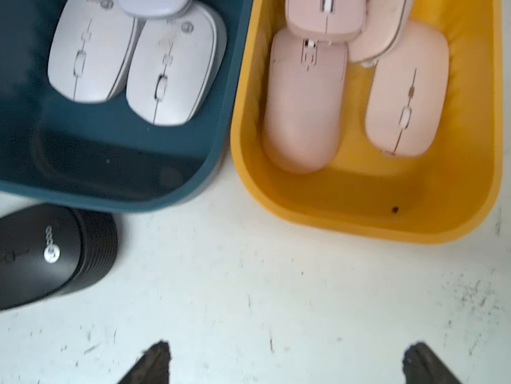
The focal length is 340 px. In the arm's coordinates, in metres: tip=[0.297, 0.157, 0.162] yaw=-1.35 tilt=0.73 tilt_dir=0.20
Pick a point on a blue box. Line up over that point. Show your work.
Blue box: pixel (34, 144)
Spot straight below the gripper: (284, 304)
Offset right in the image ≈ -0.184 m
Offset up in the image ≈ 0.102 m
Image right, in the arm's axes = (cos(yaw), sin(yaw)) = (cos(-1.35), sin(-1.35)) = (0.219, -0.976)
Image up, in the arm's axes = (-sin(yaw), cos(yaw)) = (0.976, 0.219)
Move = offset right × image right + offset up × image up = -0.184 × (0.219, -0.976) + 0.102 × (0.976, 0.219) = (0.059, 0.202) m
Target = tip + move = (0.297, 0.157) + (0.059, 0.202) = (0.356, 0.359) m
Length of the move = √(0.059² + 0.202²) = 0.210 m
Lined up to begin with (within 0.02 m)? 0.210 ≥ 0.02, so no
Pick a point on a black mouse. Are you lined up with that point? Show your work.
Black mouse: pixel (44, 251)
Spot straight below the gripper: (284, 304)
Offset right in the image ≈ -0.151 m
Offset up in the image ≈ 0.030 m
Image right, in the arm's axes = (cos(yaw), sin(yaw)) = (cos(-1.35), sin(-1.35)) = (0.219, -0.976)
Image up, in the arm's axes = (-sin(yaw), cos(yaw)) = (0.976, 0.219)
Move = offset right × image right + offset up × image up = -0.151 × (0.219, -0.976) + 0.030 × (0.976, 0.219) = (-0.004, 0.154) m
Target = tip + move = (0.297, 0.157) + (-0.004, 0.154) = (0.293, 0.311) m
Length of the move = √((-0.004)² + 0.154²) = 0.154 m
Lined up (within 0.02 m)? 0.154 ≥ 0.02, so no
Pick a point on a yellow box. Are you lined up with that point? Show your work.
Yellow box: pixel (426, 199)
Spot straight below the gripper: (284, 304)
Offset right in the image ≈ 0.106 m
Offset up in the image ≈ 0.070 m
Image right, in the arm's axes = (cos(yaw), sin(yaw)) = (cos(-1.35), sin(-1.35)) = (0.219, -0.976)
Image up, in the arm's axes = (-sin(yaw), cos(yaw)) = (0.976, 0.219)
Move = offset right × image right + offset up × image up = 0.106 × (0.219, -0.976) + 0.070 × (0.976, 0.219) = (0.092, -0.088) m
Target = tip + move = (0.297, 0.157) + (0.092, -0.088) = (0.389, 0.069) m
Length of the move = √(0.092² + (-0.088)²) = 0.127 m
Lined up (within 0.02 m)? 0.127 ≥ 0.02, so no
